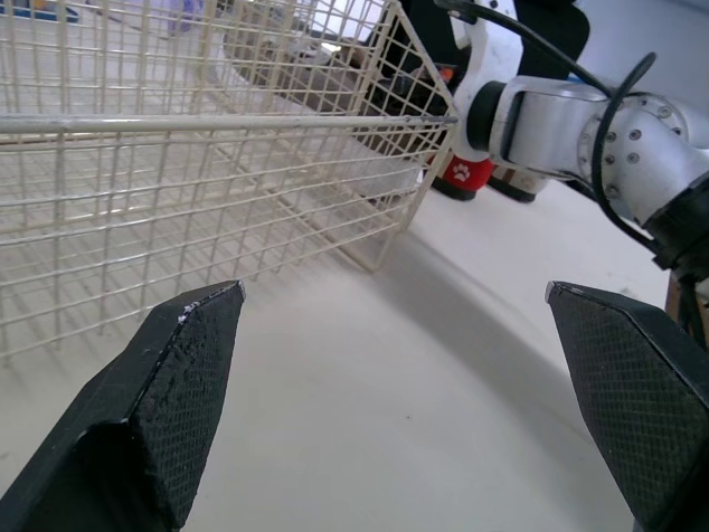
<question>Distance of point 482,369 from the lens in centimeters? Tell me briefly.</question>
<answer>About 25.4cm from the camera.</answer>
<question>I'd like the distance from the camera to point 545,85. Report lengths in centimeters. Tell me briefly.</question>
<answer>26.7cm from the camera.</answer>
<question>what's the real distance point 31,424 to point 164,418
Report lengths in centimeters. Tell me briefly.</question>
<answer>Close to 12.2cm.</answer>
